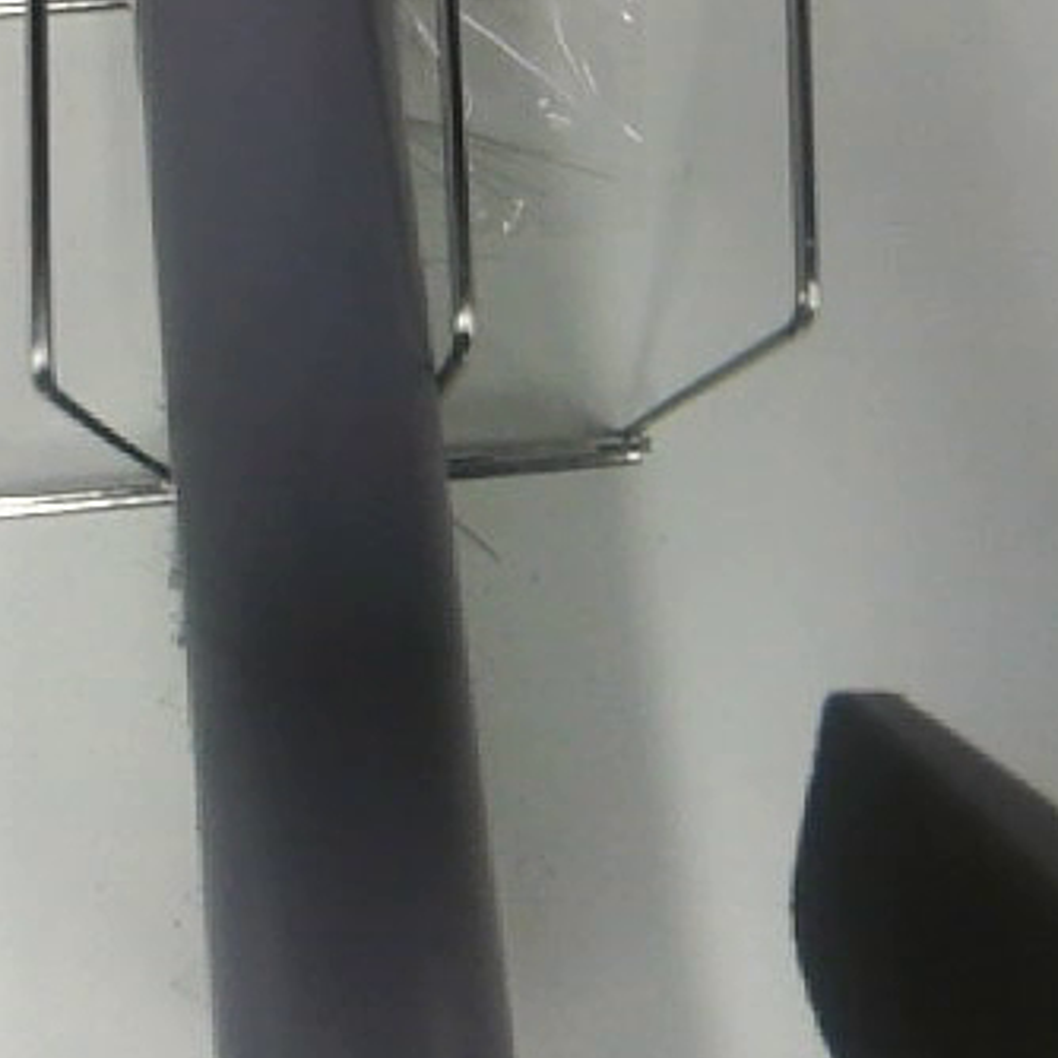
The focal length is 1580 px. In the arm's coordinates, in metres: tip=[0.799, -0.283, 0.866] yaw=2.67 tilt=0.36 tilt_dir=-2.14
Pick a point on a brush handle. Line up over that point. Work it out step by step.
Brush handle: at (296, 483)
Where the gripper would land: (323, 710)
Gap right in the image ≈ -0.002 m
Gap up in the image ≈ 0.021 m
Image right, in the arm's axes = (cos(yaw), sin(yaw)) = (cos(2.67), sin(2.67)) = (-0.891, 0.454)
Image up, in the arm's axes = (-sin(yaw), cos(yaw)) = (-0.454, -0.891)
Move = gap right · image right + gap up · image up = -0.002 · (-0.891, 0.454) + 0.021 · (-0.454, -0.891) = (-0.008, -0.020) m
Target = tip + move = (0.799, -0.283) + (-0.008, -0.020) = (0.791, -0.303) m
Distance to move = √((-0.008)² + (-0.020)²) = 0.022 m
Already lined up (within 0.02 m)? 0.022 ≥ 0.02, so no
